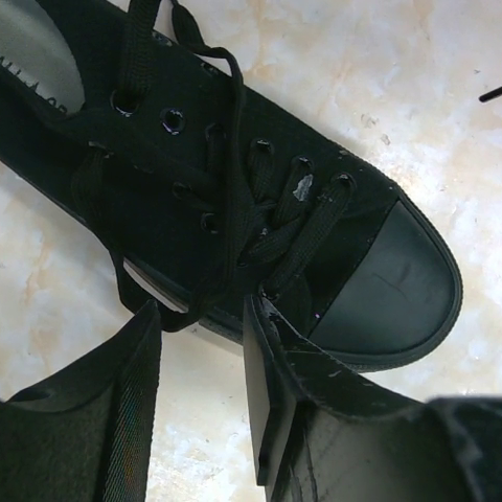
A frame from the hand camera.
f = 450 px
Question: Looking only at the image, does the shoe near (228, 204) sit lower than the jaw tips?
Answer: No

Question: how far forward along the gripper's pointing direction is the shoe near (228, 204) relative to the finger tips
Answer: About 1 inch

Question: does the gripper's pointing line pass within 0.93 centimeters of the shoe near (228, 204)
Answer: No

